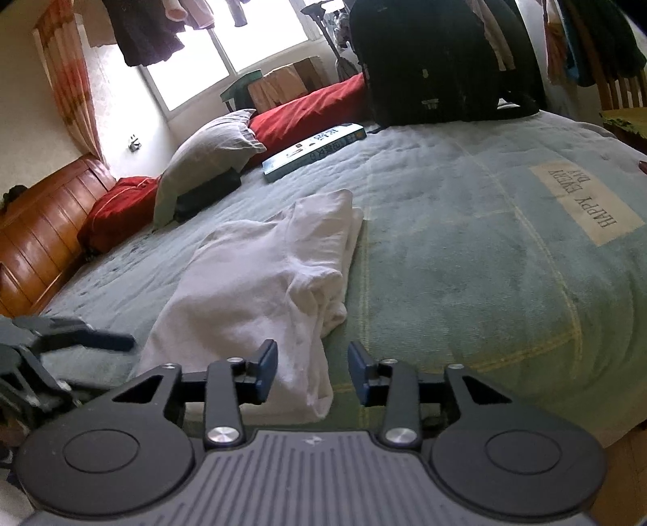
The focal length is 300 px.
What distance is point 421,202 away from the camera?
31.2 centimetres

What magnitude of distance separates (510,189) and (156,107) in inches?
119.33

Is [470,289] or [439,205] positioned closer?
[470,289]

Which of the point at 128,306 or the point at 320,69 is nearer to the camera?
the point at 128,306

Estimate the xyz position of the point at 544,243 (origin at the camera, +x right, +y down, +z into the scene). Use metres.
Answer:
(0.189, -0.028, 0.194)

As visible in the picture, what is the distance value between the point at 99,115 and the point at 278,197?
215.9cm

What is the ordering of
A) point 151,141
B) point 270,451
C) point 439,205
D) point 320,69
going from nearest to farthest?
point 270,451, point 439,205, point 320,69, point 151,141

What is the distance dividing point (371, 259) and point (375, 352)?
0.316 ft

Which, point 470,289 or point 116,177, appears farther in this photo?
point 116,177

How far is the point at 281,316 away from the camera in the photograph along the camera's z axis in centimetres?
22.4

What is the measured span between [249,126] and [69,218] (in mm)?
1113

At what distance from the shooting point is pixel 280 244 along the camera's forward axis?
28.7cm

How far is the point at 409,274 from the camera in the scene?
23.6 centimetres

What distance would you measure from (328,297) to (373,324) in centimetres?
3.8

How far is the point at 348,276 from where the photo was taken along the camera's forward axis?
0.263 m

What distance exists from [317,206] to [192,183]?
67.5 cm

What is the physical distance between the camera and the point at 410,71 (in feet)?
1.786

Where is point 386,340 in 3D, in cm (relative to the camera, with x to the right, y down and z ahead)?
(5.1, 4.4, 20.4)

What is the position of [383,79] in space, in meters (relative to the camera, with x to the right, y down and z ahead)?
(0.171, -0.480, 0.605)

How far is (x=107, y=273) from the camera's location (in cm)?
75.2

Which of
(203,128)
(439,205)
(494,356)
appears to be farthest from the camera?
(203,128)

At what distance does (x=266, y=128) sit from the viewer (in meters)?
0.973

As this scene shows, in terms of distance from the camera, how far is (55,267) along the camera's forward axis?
3.598 feet
